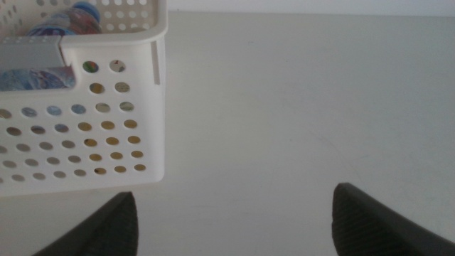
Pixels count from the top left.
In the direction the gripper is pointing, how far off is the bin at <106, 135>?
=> 12.2 cm.
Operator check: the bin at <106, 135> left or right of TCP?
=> Left.
